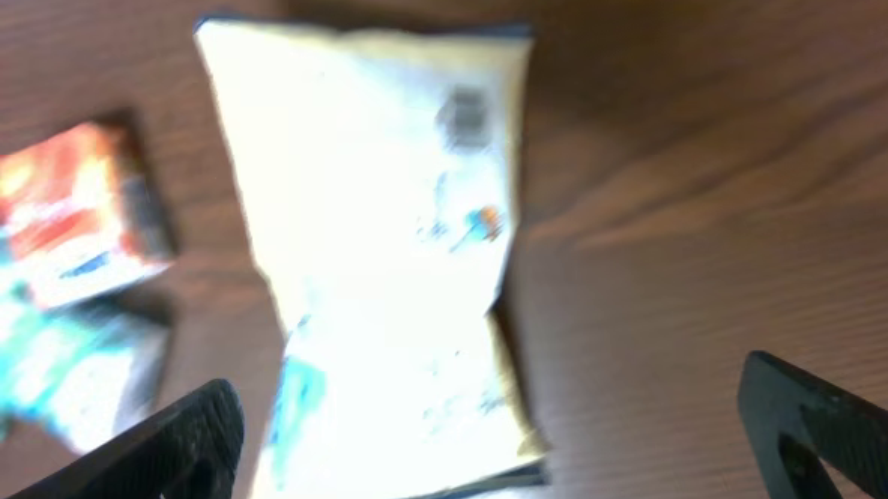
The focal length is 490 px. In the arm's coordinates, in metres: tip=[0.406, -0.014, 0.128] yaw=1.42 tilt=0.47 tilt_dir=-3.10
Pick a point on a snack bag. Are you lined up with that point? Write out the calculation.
Snack bag: pixel (78, 208)
Spot straight below the gripper: (505, 314)
Offset right in the picture ≈ -0.193 m
Offset up in the picture ≈ 0.047 m
Picture right, in the arm's axes = (cos(yaw), sin(yaw)) = (cos(1.42), sin(1.42)) = (0.150, 0.989)
Picture up, in the arm's axes = (-sin(yaw), cos(yaw)) = (-0.989, 0.150)
Move = offset right * picture right + offset up * picture up = -0.193 * (0.150, 0.989) + 0.047 * (-0.989, 0.150) = (-0.075, -0.184) m
Target = tip + move = (0.406, -0.014) + (-0.075, -0.184) = (0.331, -0.198) m
Length of the move = sqrt((-0.075)^2 + (-0.184)^2) = 0.199 m
Lined up (within 0.02 m)? 0.199 >= 0.02, so no
